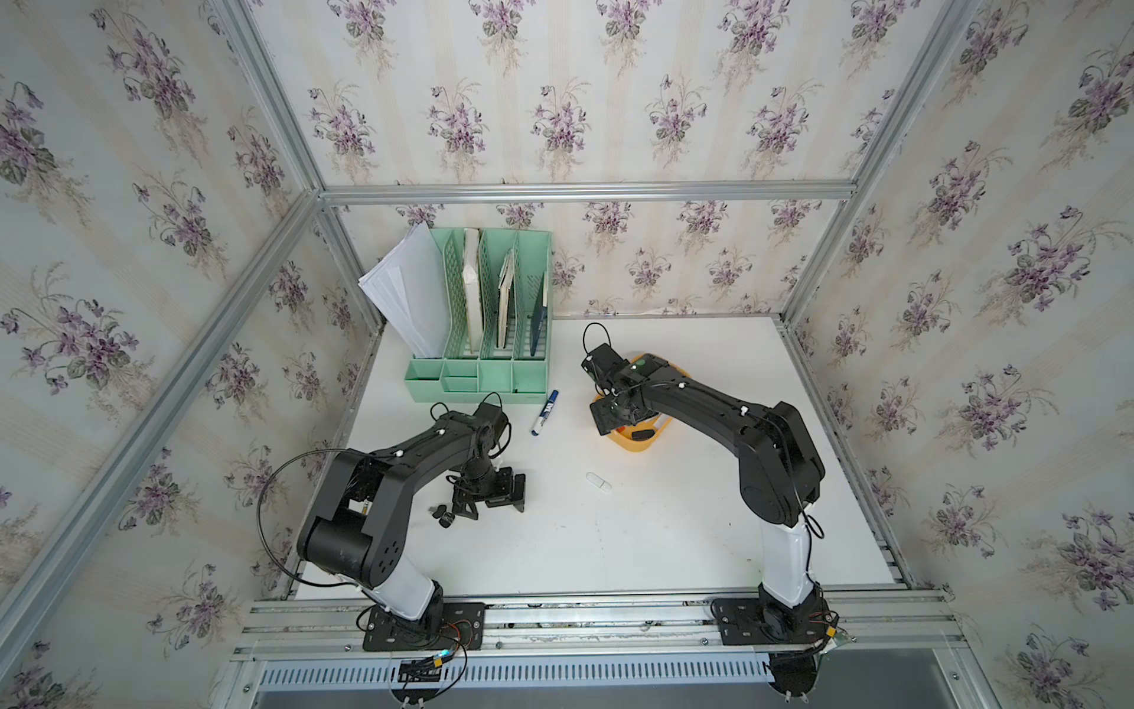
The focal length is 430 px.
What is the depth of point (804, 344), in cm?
123.0
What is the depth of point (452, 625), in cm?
73.9
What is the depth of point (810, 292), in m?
1.190
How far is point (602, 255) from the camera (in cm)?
113.0
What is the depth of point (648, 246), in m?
1.121
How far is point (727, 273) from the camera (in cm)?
118.8
